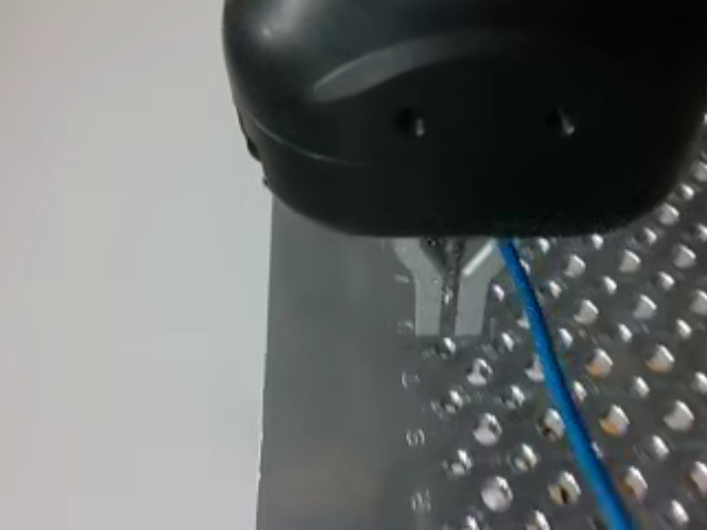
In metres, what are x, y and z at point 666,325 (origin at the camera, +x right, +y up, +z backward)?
(0.107, -0.021, -0.224)

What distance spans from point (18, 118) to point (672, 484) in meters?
0.332

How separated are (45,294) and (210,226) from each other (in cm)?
6.6

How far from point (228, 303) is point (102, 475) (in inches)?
2.79

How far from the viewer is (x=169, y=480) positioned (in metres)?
0.212

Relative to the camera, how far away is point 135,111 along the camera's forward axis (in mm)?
337

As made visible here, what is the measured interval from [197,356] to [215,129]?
0.126m

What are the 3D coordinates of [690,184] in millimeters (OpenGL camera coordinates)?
(133, 32, -259)

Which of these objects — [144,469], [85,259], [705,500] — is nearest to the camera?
[705,500]

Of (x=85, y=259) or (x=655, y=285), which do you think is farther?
(x=85, y=259)

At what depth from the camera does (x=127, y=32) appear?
15.52 inches

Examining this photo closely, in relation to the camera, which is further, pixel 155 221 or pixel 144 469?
pixel 155 221

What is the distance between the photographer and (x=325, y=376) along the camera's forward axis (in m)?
0.225

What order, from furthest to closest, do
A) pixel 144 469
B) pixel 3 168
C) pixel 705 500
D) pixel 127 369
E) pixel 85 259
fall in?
pixel 3 168
pixel 85 259
pixel 127 369
pixel 144 469
pixel 705 500

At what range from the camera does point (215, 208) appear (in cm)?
28.3

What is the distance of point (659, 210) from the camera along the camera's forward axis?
253 mm

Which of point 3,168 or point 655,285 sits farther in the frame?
point 3,168

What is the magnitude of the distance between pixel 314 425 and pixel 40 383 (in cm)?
9.9

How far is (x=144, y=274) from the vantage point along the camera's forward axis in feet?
0.867

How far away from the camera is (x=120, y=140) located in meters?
0.322

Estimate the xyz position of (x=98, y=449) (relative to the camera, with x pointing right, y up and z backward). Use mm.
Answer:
(-82, -59, -221)

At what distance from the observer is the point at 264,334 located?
24.0 centimetres

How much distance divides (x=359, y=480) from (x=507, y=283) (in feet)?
0.288
